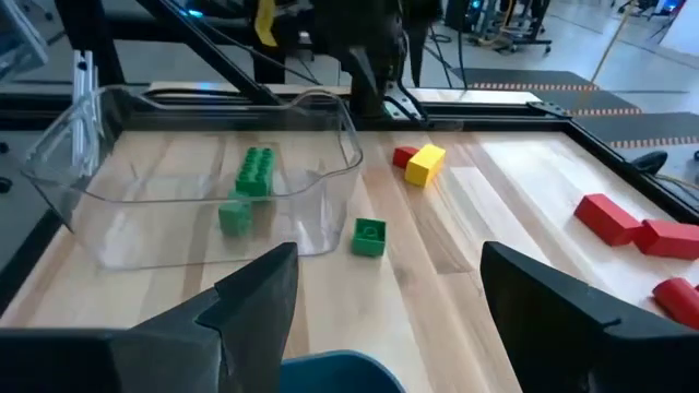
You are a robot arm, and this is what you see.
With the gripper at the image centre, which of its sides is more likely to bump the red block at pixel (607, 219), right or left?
right
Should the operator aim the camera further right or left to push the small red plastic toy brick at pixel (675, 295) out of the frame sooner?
left
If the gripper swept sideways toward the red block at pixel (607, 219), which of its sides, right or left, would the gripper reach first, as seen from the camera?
left
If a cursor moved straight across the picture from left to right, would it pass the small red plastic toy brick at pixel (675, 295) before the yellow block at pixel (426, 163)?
no
